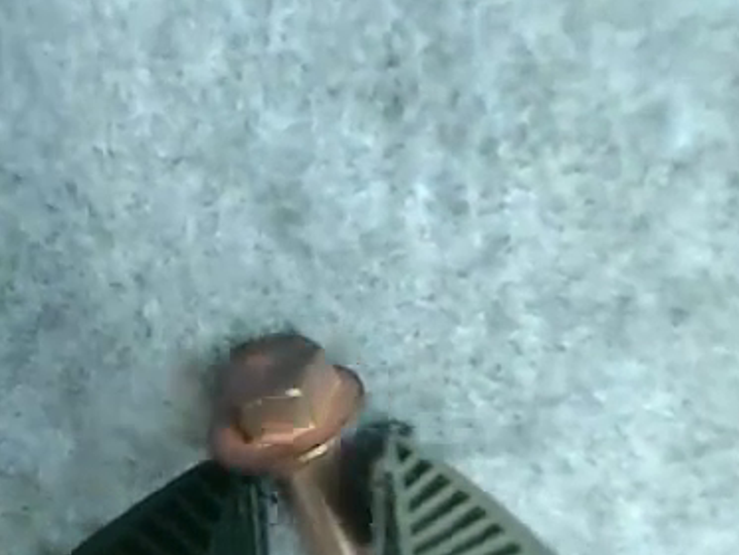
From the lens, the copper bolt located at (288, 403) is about 10.4 centimetres away.
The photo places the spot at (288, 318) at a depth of 11.3 centimetres.
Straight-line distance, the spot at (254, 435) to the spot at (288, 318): 1.6 centimetres.
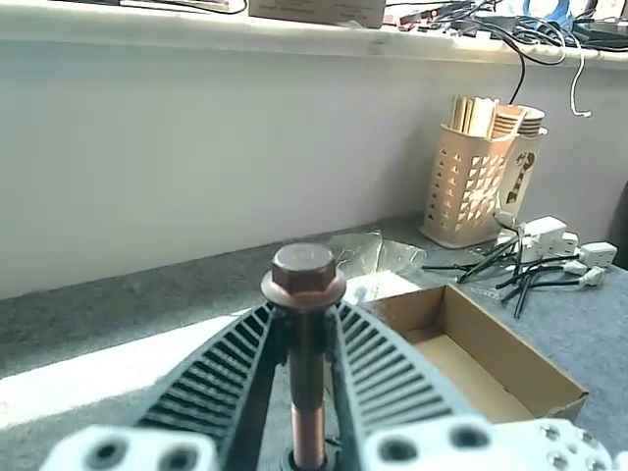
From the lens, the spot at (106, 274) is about 48.7 centimetres away.
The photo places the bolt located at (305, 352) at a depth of 11.8 centimetres.
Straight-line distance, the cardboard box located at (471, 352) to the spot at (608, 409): 11.6 centimetres.
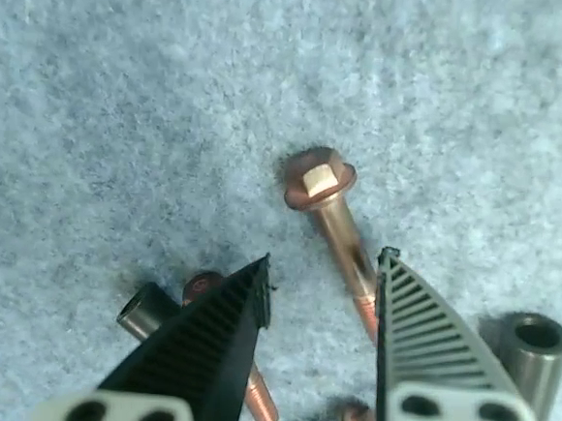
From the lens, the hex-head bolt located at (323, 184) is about 11.1 centimetres away.
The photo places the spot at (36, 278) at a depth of 16.2 centimetres.
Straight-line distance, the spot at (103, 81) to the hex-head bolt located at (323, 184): 6.9 centimetres.
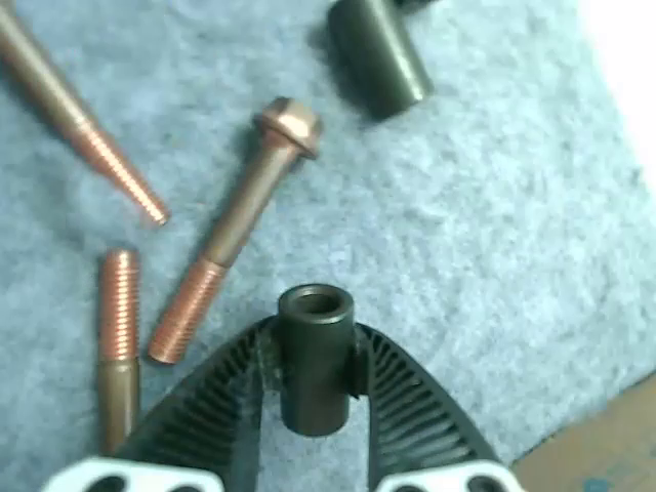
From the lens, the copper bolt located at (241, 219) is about 12.0 centimetres away.
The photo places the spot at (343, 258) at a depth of 13.7 centimetres.
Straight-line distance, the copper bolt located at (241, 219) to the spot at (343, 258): 3.3 centimetres.
